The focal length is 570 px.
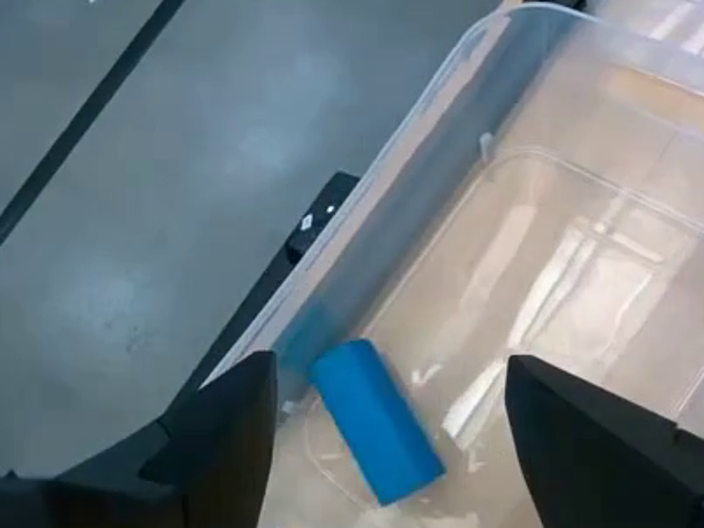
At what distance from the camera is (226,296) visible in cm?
129.8

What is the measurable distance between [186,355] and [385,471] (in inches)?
45.10

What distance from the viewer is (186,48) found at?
156.6 centimetres

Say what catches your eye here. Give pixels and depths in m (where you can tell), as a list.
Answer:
- blue block (376,422): 0.215 m
- clear bin (584,263)

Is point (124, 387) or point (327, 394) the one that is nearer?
point (327, 394)

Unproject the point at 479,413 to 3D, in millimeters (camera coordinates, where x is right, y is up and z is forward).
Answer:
(53, -62, 237)

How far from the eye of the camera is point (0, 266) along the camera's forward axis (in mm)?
1507

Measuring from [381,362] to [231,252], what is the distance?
1.137m

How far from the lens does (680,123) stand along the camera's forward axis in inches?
9.96

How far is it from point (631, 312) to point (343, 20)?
1374mm

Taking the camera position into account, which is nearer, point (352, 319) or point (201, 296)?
point (352, 319)

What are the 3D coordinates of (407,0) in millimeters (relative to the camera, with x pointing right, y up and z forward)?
(135, 642, 1408)

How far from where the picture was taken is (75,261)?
144.3 centimetres

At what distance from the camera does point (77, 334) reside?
1.369 m

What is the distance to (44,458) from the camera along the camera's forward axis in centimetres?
128.3

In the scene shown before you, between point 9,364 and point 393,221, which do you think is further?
point 9,364

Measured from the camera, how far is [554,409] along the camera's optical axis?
8.6 cm

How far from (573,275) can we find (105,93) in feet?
5.413
